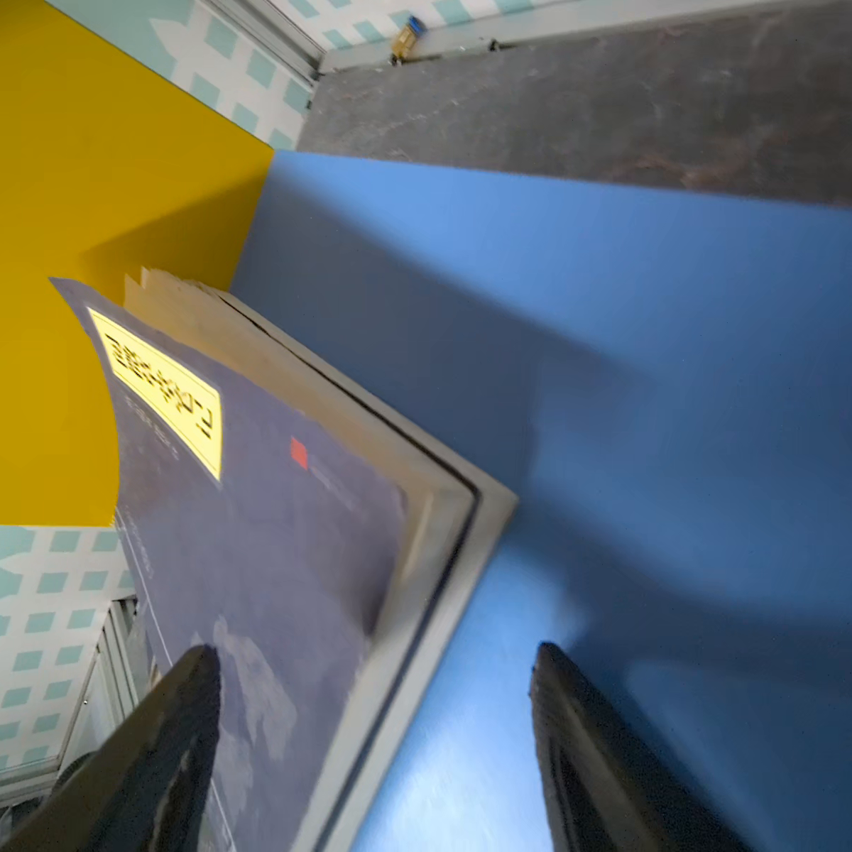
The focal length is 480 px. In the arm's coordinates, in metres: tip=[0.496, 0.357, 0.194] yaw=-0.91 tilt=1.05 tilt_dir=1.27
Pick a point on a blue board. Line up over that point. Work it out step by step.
Blue board: at (756, 395)
Going straight down, the gripper lands at: (442, 664)
Gap right in the picture ~ 0.068 m
Gap up in the picture ~ 0.046 m
Picture right, in the arm's axes = (cos(yaw), sin(yaw)) = (cos(-0.91), sin(-0.91)) = (0.614, -0.790)
Picture up, in the arm's axes = (-sin(yaw), cos(yaw)) = (0.790, 0.614)
Move = gap right * picture right + gap up * picture up = 0.068 * (0.614, -0.790) + 0.046 * (0.790, 0.614) = (0.078, -0.025) m
Target = tip + move = (0.496, 0.357) + (0.078, -0.025) = (0.574, 0.332) m
Distance to move = sqrt(0.078**2 + (-0.025)**2) = 0.082 m
Lined up before the move (within 0.02 m)? 0.082 >= 0.02, so no
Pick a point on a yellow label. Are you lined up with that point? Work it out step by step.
Yellow label: at (183, 400)
Going straight down, the gripper lands at: (442, 664)
Gap right in the picture ~ -0.075 m
Gap up in the picture ~ 0.071 m
Picture right, in the arm's axes = (cos(yaw), sin(yaw)) = (cos(-0.91), sin(-0.91)) = (0.614, -0.790)
Picture up, in the arm's axes = (-sin(yaw), cos(yaw)) = (0.790, 0.614)
Move = gap right * picture right + gap up * picture up = -0.075 * (0.614, -0.790) + 0.071 * (0.790, 0.614) = (0.010, 0.103) m
Target = tip + move = (0.496, 0.357) + (0.010, 0.103) = (0.506, 0.460) m
Distance to move = sqrt(0.010**2 + 0.103**2) = 0.103 m
Lined up (within 0.02 m)? 0.103 >= 0.02, so no
